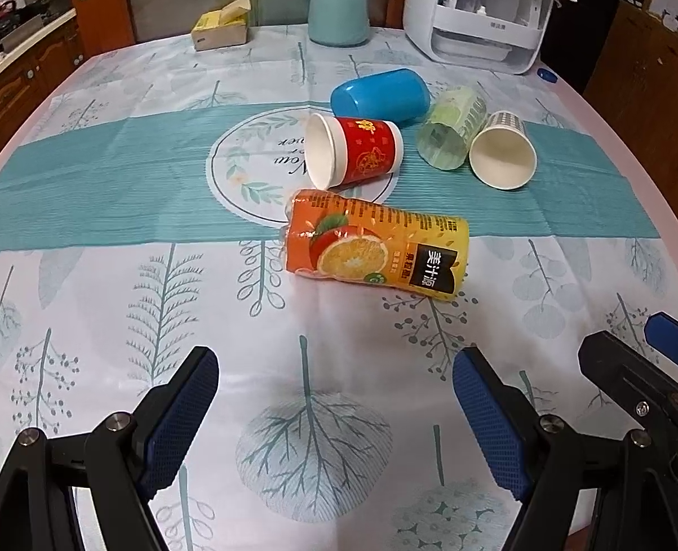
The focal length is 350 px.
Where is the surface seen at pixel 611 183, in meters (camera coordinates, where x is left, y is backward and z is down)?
(-0.402, -0.380, -0.128)

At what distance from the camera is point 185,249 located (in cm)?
27.3

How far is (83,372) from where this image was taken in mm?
205

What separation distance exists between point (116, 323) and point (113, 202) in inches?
5.58

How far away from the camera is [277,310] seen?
0.818 feet

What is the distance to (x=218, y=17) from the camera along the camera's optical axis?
0.494 metres

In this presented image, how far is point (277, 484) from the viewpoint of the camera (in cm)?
18.5

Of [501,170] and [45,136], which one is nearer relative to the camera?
[501,170]

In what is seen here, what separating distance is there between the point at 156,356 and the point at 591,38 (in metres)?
2.555

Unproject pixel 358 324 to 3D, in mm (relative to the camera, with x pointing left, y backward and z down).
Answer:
(-14, -249, 36)

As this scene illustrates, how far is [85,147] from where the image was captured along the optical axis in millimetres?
345

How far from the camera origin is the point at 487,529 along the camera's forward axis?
17.0 centimetres

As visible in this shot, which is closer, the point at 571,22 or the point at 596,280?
the point at 596,280

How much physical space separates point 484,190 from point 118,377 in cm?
37.8

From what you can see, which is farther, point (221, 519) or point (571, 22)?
point (571, 22)

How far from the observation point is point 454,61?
51.8 cm

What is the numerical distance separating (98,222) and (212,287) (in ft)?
0.505

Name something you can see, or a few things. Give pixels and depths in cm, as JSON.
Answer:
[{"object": "tablecloth", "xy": [53, 273], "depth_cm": 24.6}, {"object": "yellow tissue box", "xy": [220, 28], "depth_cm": 48.1}, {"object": "white paper cup", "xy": [502, 149], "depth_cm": 31.5}, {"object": "pale blue canister", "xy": [339, 11], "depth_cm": 46.3}, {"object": "white organizer box", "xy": [475, 20], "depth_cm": 42.5}]
